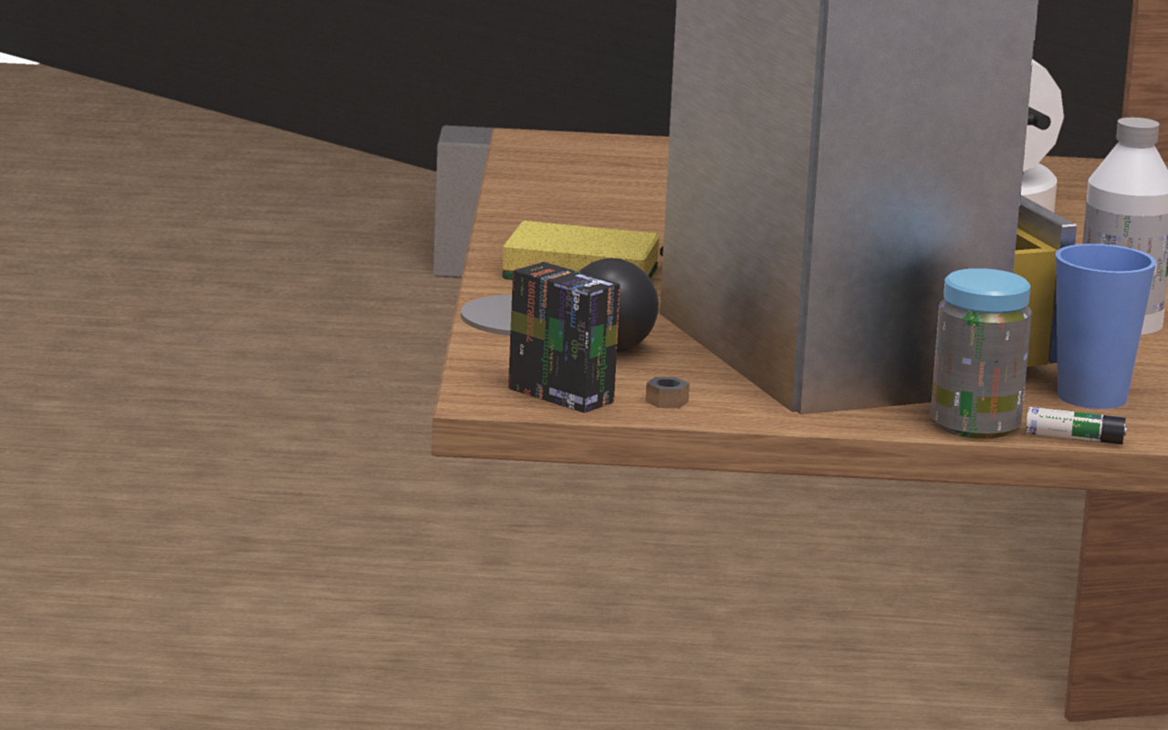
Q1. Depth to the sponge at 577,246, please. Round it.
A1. 2.6 m.

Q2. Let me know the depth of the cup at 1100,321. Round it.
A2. 2.4 m.

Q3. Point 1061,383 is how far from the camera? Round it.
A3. 2.4 m.

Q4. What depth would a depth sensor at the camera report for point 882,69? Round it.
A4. 2.3 m.

